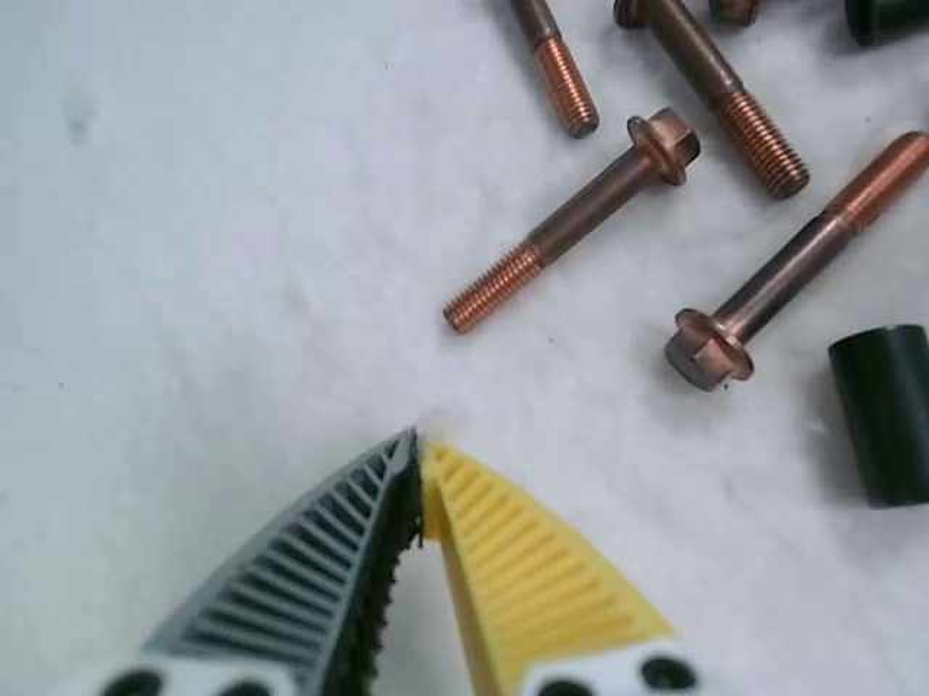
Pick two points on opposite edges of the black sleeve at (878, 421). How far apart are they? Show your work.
Actual size ~ 3.4 cm
Edge pixels: (878, 328), (878, 506)
Size in the image = 506 - 328 = 178 px
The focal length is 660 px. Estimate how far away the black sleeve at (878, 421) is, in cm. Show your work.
Depth = focal length * actual size / size in the image = 660 * 3.4 / 178 = 12.6 cm
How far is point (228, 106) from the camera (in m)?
0.202
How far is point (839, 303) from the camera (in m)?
0.141
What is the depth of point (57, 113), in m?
0.220
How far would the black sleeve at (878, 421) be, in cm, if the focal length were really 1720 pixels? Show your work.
Depth = focal length * actual size / size in the image = 1720 * 3.4 / 178 = 32.9 cm
